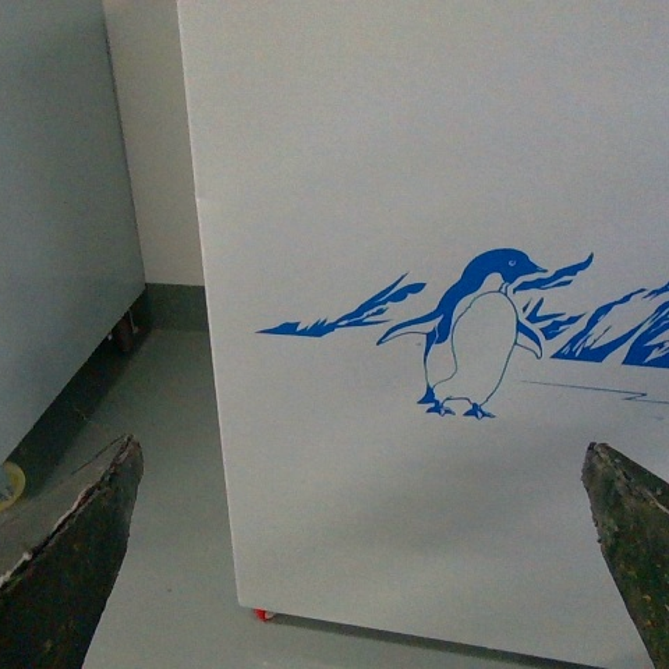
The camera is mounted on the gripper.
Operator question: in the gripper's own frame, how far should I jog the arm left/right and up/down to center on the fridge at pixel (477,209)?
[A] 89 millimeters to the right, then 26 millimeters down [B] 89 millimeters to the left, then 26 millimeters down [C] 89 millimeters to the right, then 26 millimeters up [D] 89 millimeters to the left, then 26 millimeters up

A

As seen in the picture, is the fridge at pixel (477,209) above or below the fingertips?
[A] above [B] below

A

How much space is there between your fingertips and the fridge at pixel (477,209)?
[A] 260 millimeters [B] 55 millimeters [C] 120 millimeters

A

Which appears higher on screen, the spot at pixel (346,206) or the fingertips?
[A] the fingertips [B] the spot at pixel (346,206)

B

